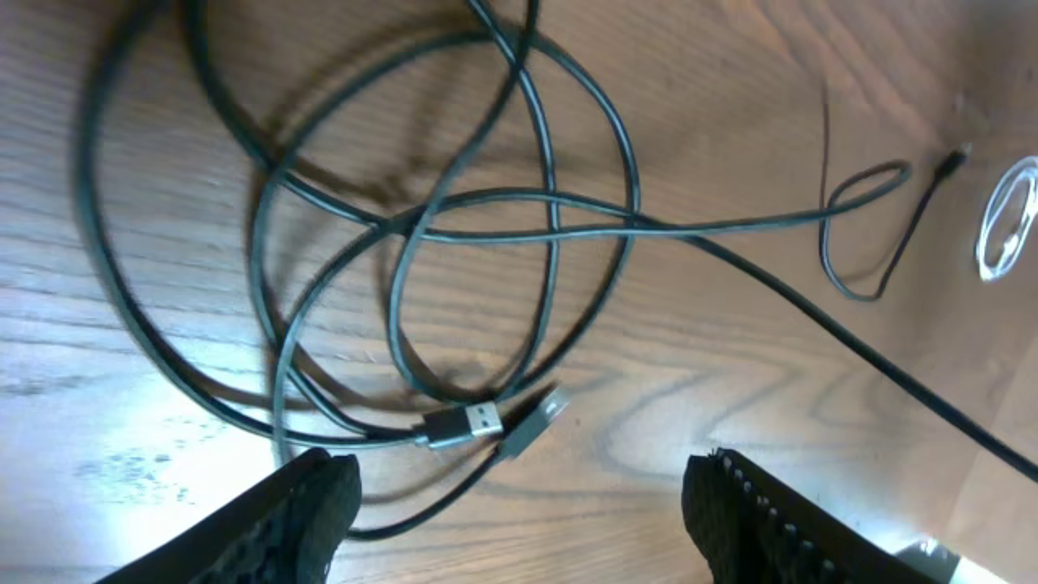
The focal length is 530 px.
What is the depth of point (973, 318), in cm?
58.4
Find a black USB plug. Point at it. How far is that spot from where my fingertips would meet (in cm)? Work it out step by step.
Where the fingertips would meet: pixel (517, 479), depth ≈ 9.5 cm
Black USB plug: pixel (456, 424), depth ≈ 21.9 cm
Ahead = object depth − fingertip depth = 21.9 − 9.5 = 12.4 cm
Right of the fingertips ≈ -2.7 cm
Down from the fingertips ≈ 2.1 cm
Straight-line distance = √(ahead² + right² + down²) = √(12.4² + (-2.7)² + 2.1²) = 12.9 cm
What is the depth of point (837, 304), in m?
0.393
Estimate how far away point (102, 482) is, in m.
0.164
